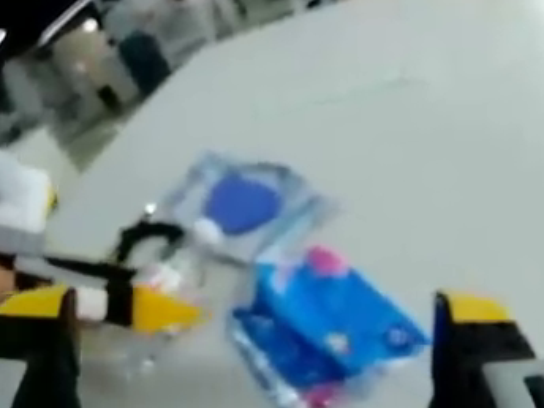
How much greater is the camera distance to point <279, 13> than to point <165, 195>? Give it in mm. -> 1603 millimeters.
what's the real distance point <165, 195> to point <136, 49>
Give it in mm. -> 3289 millimeters.
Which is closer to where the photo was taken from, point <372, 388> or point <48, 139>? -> Point <372, 388>.
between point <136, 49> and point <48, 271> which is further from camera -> Point <136, 49>.
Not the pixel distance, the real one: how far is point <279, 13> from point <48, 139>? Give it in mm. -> 1806 millimeters.
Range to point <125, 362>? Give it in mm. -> 285 millimeters.
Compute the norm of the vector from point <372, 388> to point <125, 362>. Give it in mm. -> 228 millimeters.
